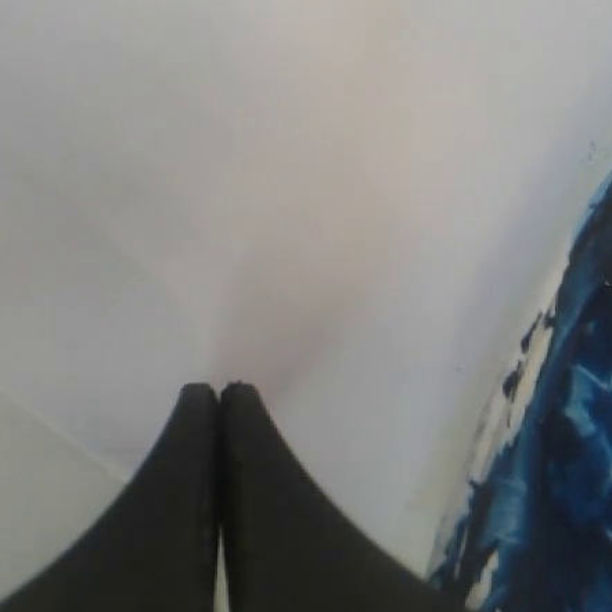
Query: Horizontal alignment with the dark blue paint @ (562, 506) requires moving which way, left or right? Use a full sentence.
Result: Aligning the TCP with the dark blue paint @ (562, 506) requires a shift to the right.
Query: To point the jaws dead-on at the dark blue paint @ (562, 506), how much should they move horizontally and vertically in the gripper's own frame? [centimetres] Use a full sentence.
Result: The sideways and vertical offset from the gripper's axis to the dark blue paint @ (562, 506) is 7.9 centimetres to the right and 3.7 centimetres down.
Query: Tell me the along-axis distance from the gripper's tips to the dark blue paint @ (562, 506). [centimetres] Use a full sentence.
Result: To be level with the dark blue paint @ (562, 506), the gripper must still advance 2.6 centimetres.
